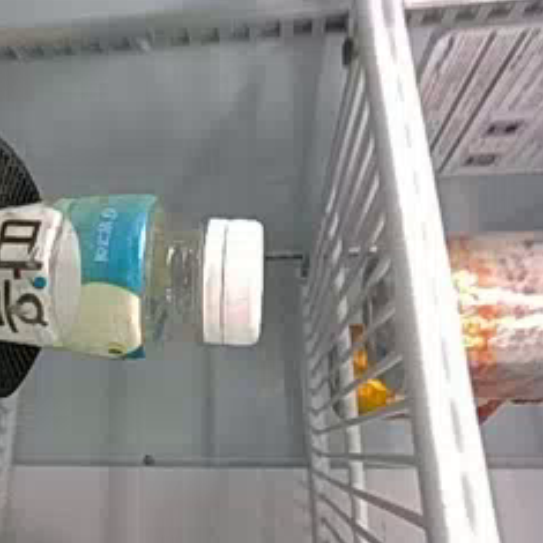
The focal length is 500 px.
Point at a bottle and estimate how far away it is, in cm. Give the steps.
Position in the image: (77, 273)
Edge pixels: (21, 206), (21, 343)
Apparent span = 343 - 206 = 137 px
Actual span ~ 4.1 cm
Depth = focal length * actual span / apparent span = 500 * 4.1 / 137 = 15.0 cm
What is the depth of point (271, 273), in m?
0.509
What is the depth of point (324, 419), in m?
0.433
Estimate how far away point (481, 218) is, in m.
0.409
